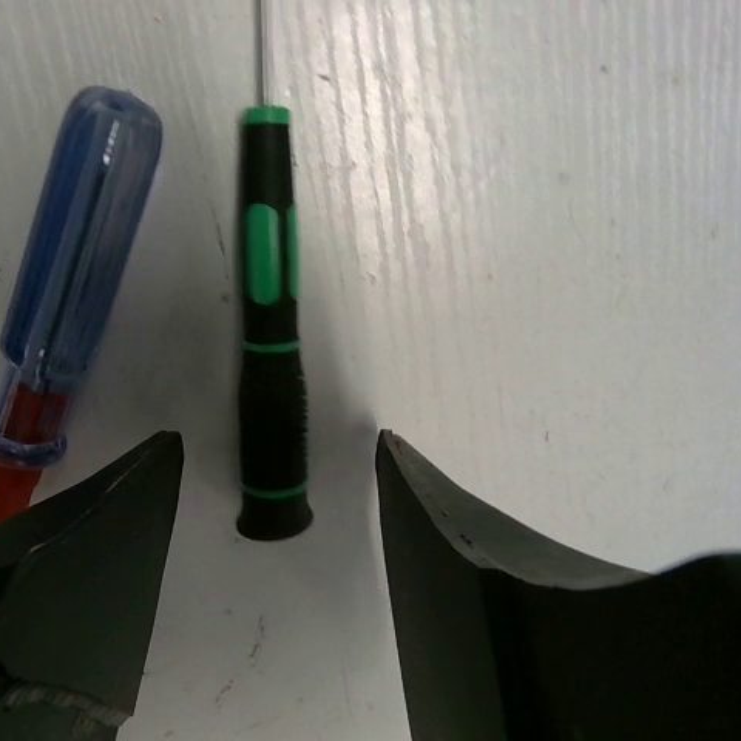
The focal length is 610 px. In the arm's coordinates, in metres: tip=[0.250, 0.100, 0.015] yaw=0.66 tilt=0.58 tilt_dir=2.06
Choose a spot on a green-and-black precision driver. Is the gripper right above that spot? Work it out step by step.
Green-and-black precision driver: pixel (277, 513)
Spot straight below the gripper: (277, 446)
Error right in the picture ≈ 0.000 m
Error up in the picture ≈ -0.016 m
Picture right, in the arm's axes = (cos(yaw), sin(yaw)) = (cos(0.66), sin(0.66)) = (0.790, 0.613)
Picture up, in the arm's axes = (-sin(yaw), cos(yaw)) = (-0.613, 0.790)
Move = error right * picture right + error up * picture up = 0.000 * (0.790, 0.613) + (-0.016) * (-0.613, 0.790) = (0.010, -0.013) m
New position = tip + move = (0.250, 0.100) + (0.010, -0.013) = (0.260, 0.087) m
Length of the move = sqrt(0.010^2 + (-0.013)^2) = 0.016 m
Lined up (within 0.02 m)? 0.016 < 0.02, so yes
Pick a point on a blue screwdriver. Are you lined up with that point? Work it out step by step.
Blue screwdriver: pixel (108, 142)
Spot straight below the gripper: (277, 446)
Error right in the picture ≈ -0.033 m
Error up in the picture ≈ 0.069 m
Picture right, in the arm's axes = (cos(yaw), sin(yaw)) = (cos(0.66), sin(0.66)) = (0.790, 0.613)
Picture up, in the arm's axes = (-sin(yaw), cos(yaw)) = (-0.613, 0.790)
Move = error right * picture right + error up * picture up = -0.033 * (0.790, 0.613) + 0.069 * (-0.613, 0.790) = (-0.068, 0.034) m
New position = tip + move = (0.250, 0.100) + (-0.068, 0.034) = (0.182, 0.134) m
Length of the move = sqrt((-0.068)^2 + 0.034^2) = 0.076 m
Lined up (within 0.02 m)? 0.076 >= 0.02, so no
